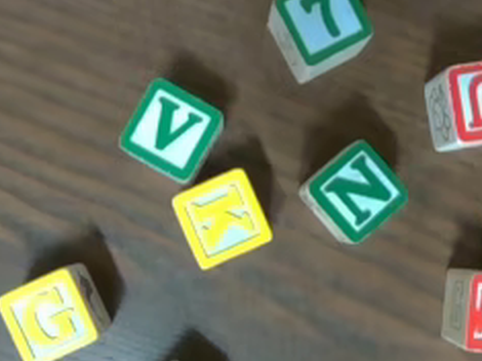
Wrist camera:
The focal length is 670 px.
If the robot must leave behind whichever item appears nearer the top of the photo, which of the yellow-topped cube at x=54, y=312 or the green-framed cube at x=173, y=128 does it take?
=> the yellow-topped cube
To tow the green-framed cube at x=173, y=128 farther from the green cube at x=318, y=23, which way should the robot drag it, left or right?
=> left
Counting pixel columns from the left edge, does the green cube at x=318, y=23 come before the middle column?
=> no
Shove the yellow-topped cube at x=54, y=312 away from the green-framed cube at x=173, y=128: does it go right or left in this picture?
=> left
